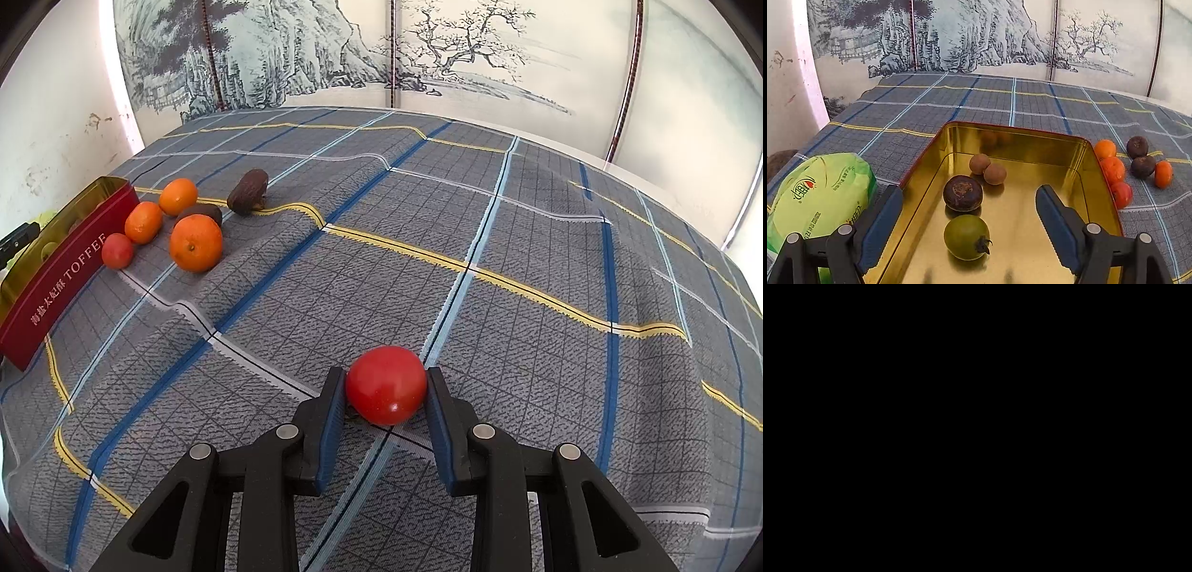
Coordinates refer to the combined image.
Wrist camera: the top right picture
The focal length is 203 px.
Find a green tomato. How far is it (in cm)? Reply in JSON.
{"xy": [967, 236], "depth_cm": 13.2}
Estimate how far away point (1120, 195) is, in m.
0.16
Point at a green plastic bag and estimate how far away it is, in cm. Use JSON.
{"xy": [819, 199], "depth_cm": 12.1}
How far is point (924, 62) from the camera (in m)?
0.67
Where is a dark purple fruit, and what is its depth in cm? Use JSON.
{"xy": [962, 193], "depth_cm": 18.2}
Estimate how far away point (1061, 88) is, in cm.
50.6
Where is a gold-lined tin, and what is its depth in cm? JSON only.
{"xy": [1037, 137], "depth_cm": 22.6}
